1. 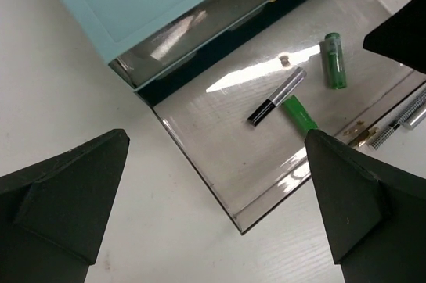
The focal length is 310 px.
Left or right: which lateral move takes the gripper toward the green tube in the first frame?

right

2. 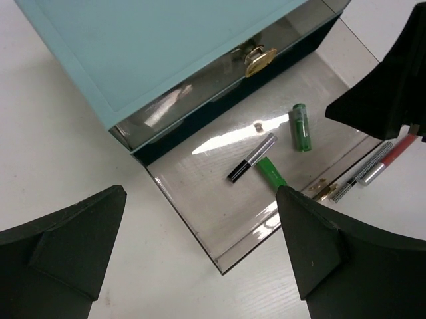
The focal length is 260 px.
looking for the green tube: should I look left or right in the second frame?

right

